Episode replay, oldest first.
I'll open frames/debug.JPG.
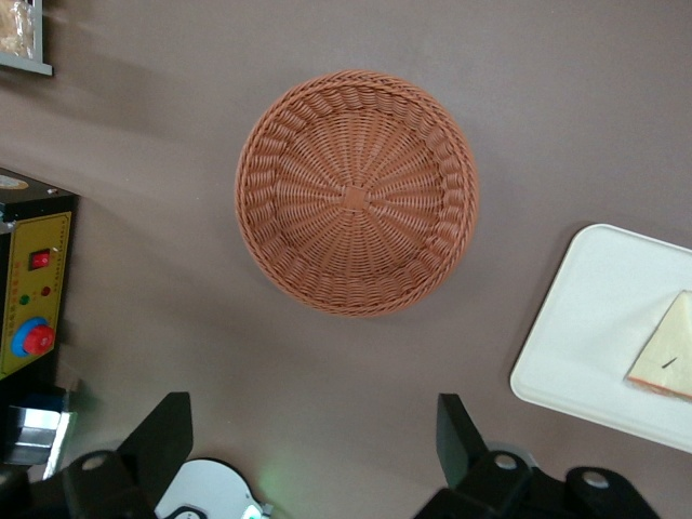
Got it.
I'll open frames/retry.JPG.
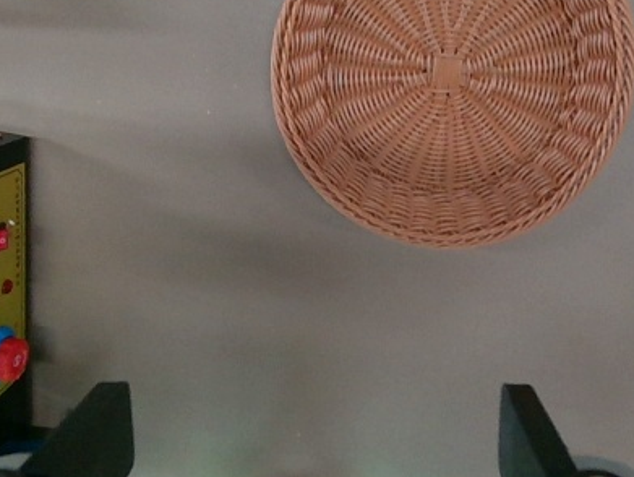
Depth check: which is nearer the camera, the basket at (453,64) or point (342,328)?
The basket at (453,64).
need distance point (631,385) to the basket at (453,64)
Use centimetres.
37.4 cm.
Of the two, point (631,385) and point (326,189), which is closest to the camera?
Point (326,189).
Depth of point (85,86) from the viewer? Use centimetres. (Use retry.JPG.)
59.2 cm.
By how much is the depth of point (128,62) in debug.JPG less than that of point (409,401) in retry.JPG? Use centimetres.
12.2 cm.
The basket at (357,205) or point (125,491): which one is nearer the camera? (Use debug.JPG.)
Point (125,491).
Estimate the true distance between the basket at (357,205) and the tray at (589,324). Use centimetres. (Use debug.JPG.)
35.1 cm.
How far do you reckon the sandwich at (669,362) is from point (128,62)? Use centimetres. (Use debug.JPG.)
82.0 cm.
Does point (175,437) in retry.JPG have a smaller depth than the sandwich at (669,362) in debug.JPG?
Nope.
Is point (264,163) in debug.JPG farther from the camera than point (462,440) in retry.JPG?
Nope.
